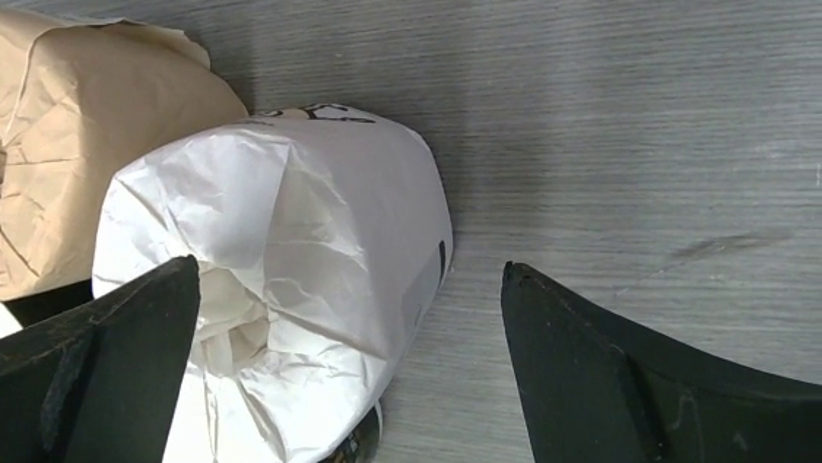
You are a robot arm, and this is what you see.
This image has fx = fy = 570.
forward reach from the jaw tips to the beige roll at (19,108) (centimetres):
6.3
